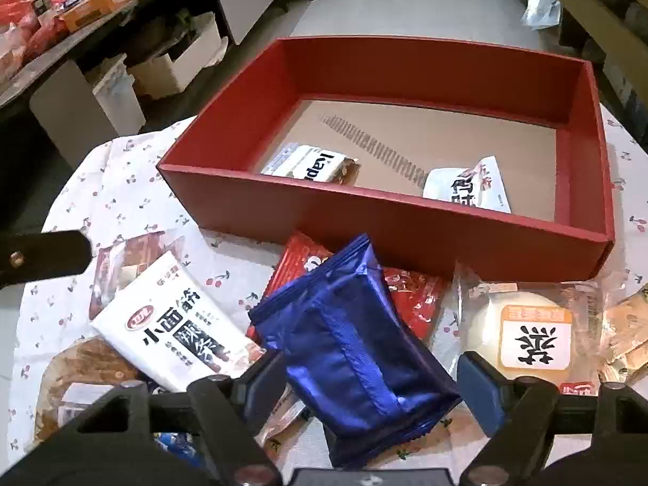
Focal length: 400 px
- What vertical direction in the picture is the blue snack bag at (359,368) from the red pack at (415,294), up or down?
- Down
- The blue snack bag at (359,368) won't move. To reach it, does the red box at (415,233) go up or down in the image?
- Down
